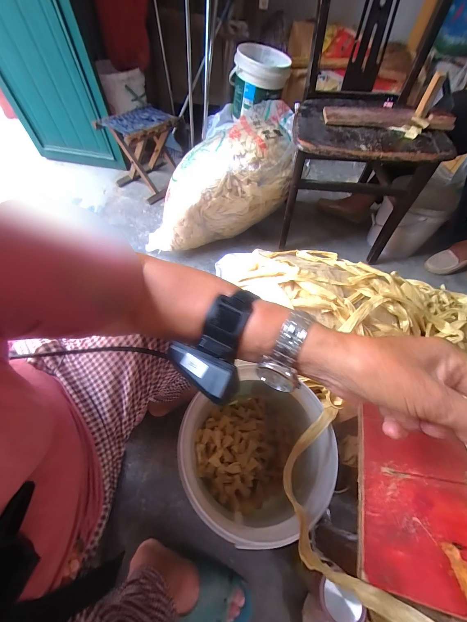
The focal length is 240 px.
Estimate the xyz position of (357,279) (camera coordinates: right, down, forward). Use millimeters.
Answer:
(307, -77, 599)

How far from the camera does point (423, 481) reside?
0.716ft

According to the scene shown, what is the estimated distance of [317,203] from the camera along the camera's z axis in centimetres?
117.6

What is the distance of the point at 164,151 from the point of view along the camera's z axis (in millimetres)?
1302

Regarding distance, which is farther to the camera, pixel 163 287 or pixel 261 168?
pixel 261 168

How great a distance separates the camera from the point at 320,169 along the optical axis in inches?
58.48

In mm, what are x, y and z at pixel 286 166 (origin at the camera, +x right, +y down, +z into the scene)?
(178, -482, 809)

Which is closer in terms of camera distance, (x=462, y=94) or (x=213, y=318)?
(x=213, y=318)

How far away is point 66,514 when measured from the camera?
24.0 centimetres

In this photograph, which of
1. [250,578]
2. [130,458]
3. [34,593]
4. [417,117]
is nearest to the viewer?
[34,593]

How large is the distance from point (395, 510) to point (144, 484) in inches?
22.44

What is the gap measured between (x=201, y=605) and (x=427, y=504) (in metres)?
0.501

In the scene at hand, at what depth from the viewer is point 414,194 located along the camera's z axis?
79.5 cm

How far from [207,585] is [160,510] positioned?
165mm

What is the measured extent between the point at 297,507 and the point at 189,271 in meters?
0.375

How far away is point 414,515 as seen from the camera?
0.675 ft

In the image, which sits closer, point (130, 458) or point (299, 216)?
point (130, 458)

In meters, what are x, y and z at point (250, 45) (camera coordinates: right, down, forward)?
(0.095, -1.529, 1.393)

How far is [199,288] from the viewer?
0.745 ft

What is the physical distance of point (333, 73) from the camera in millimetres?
1557

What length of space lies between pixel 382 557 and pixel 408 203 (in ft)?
3.183

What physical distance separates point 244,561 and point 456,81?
2.673 m

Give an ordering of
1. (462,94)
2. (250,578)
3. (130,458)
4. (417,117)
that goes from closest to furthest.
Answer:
1. (250,578)
2. (130,458)
3. (417,117)
4. (462,94)
